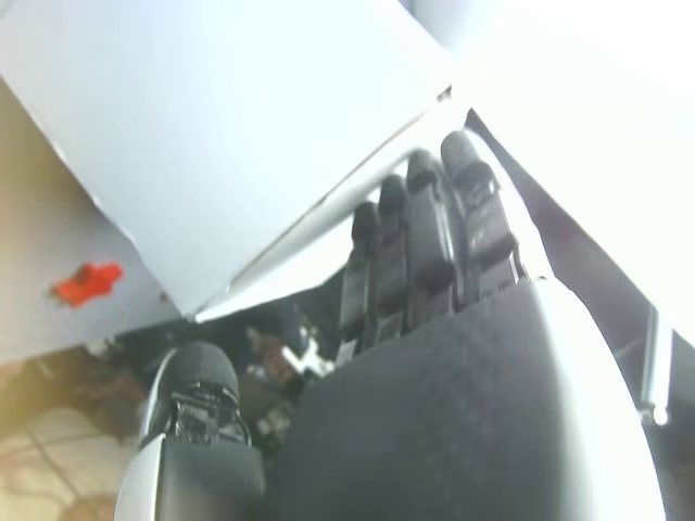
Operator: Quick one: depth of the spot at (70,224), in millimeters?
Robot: 283 mm
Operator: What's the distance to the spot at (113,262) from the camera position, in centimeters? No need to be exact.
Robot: 37 cm
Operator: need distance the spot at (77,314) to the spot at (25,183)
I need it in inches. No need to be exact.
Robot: 9 in
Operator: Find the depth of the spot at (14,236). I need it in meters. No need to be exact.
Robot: 0.26 m
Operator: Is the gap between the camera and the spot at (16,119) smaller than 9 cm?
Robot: no
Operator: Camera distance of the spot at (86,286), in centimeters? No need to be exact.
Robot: 36 cm
